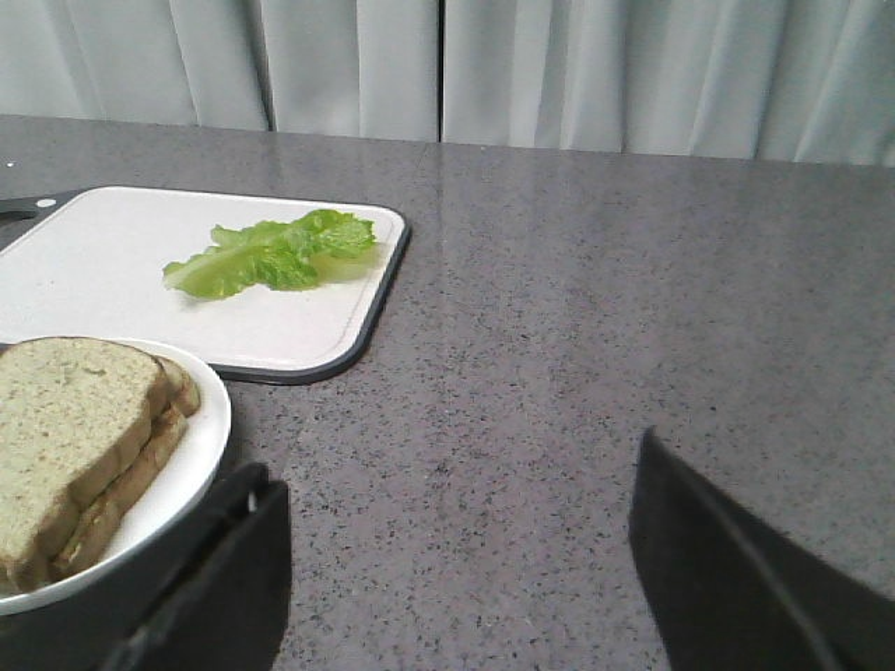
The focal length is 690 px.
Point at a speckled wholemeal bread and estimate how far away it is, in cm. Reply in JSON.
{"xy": [81, 399], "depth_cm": 35.1}
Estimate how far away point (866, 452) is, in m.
0.382
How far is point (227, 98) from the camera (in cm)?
77.5
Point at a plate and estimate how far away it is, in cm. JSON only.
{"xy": [182, 482], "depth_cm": 34.6}
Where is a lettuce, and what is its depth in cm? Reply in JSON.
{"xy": [271, 252], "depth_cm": 51.6}
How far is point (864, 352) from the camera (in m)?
0.458
